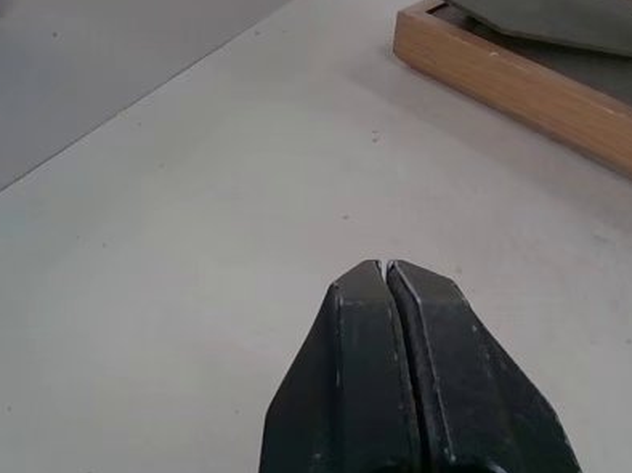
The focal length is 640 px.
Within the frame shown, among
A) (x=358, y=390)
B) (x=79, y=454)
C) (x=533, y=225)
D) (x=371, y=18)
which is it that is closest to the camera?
(x=358, y=390)

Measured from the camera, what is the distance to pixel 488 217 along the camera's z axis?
21.7 centimetres

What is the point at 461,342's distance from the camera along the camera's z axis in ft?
0.228

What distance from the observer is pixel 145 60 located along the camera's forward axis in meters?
0.283

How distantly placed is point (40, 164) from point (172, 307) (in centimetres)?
8.8

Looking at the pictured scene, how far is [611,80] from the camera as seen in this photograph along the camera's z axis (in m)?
0.244

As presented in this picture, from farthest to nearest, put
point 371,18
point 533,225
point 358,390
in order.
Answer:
point 371,18, point 533,225, point 358,390

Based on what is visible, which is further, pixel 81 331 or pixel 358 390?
pixel 81 331

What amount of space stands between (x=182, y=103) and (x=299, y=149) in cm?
5.6

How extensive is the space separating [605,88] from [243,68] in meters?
0.149

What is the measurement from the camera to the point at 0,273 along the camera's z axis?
0.194 meters

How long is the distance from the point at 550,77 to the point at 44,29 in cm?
22.8

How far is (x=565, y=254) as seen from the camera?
0.204 m

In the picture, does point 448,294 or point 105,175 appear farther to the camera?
point 105,175

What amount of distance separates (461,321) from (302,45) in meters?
0.242

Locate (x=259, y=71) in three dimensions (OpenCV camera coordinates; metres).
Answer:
(-0.025, -0.072, 0.277)

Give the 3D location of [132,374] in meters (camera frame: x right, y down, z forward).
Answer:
(-0.048, 0.037, 0.168)

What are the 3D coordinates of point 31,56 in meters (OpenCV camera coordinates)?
(-0.126, -0.079, 0.283)

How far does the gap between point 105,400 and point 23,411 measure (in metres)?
0.020

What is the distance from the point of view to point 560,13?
0.276m

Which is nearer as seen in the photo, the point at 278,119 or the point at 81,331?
the point at 81,331

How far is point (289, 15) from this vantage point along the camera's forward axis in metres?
0.314

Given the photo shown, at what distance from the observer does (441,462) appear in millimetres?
58
